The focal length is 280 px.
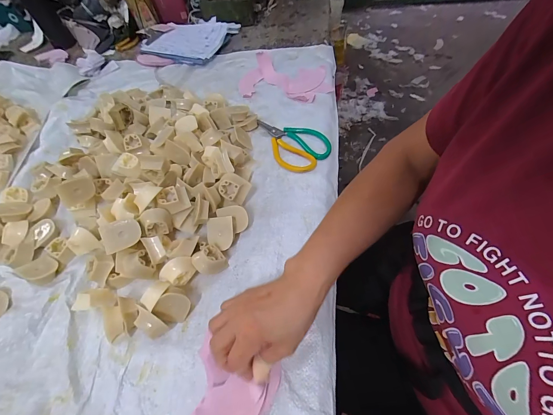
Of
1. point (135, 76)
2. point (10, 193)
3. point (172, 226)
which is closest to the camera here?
point (172, 226)

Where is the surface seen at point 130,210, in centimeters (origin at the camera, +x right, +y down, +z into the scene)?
(-21.6, 0.4, 40.9)

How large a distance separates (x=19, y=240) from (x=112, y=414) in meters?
0.311

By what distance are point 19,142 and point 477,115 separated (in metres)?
0.796

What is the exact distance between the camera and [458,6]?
6.816 ft

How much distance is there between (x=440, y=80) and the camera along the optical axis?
1.692 meters

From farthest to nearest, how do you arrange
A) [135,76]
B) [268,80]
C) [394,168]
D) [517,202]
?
[135,76], [268,80], [394,168], [517,202]

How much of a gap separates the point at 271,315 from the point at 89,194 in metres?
0.373

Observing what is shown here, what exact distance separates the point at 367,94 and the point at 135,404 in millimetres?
1786

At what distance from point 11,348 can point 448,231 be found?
20.28 inches

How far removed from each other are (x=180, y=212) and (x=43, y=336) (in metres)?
0.235

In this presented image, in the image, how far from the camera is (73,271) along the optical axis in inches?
16.38

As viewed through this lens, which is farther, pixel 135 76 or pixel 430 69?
pixel 430 69

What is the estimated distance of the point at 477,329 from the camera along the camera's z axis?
18.6 cm

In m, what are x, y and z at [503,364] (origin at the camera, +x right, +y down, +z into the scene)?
(0.139, 0.096, 0.169)

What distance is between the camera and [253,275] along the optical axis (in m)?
0.395

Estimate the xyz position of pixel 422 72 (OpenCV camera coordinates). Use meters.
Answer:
(0.933, -0.859, 1.771)

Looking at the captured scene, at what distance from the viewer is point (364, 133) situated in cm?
155.1

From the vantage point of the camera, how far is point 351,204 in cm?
32.4

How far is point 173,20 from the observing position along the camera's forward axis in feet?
2.782

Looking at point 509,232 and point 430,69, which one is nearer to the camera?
point 509,232

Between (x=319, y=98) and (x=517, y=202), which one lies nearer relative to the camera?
(x=517, y=202)

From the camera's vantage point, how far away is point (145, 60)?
737 mm
